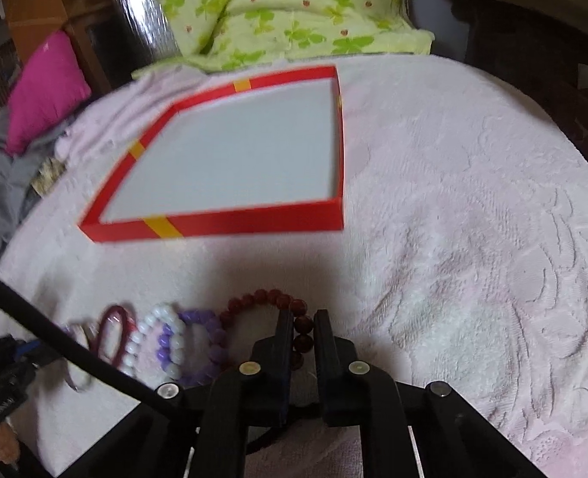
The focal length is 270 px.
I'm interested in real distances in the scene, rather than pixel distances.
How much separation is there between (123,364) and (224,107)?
34.4cm

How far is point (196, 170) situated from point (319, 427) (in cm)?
24.7

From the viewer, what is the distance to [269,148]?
0.247 meters

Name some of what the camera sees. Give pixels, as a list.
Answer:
- dark red bead bracelet (269,298)

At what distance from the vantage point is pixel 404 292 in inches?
5.66

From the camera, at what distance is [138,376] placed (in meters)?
0.141

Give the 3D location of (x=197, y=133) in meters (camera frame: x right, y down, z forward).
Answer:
(-0.127, -0.138, 0.311)

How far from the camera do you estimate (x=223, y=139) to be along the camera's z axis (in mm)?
279

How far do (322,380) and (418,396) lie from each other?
0.030 meters

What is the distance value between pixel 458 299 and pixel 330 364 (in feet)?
0.342

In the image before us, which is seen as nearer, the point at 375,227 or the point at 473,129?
the point at 375,227

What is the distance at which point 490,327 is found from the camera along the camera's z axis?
0.118m

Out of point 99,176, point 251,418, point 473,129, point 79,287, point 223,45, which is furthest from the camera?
point 223,45

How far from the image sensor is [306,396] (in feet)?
0.389

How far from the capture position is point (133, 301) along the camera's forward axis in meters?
0.180

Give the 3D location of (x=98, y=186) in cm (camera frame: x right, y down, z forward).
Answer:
(-30.4, -8.4, 32.4)

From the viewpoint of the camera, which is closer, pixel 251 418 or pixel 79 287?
pixel 251 418

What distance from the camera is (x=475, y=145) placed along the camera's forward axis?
0.214 m
